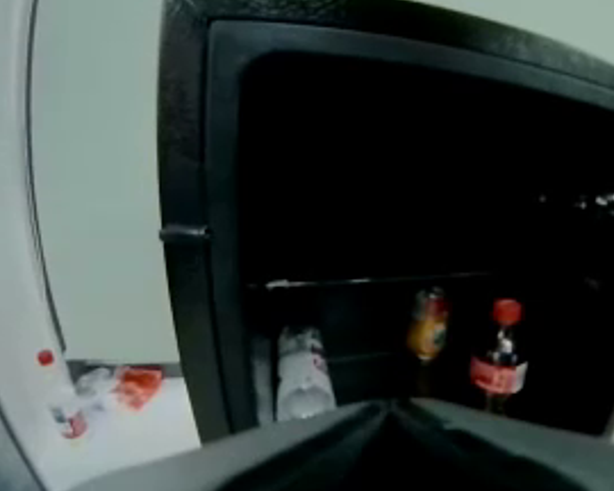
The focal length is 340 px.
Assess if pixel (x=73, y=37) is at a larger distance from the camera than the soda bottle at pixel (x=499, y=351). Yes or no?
Yes

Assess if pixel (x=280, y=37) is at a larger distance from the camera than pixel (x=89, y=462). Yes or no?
No

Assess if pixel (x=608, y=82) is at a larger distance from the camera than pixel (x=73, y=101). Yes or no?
No

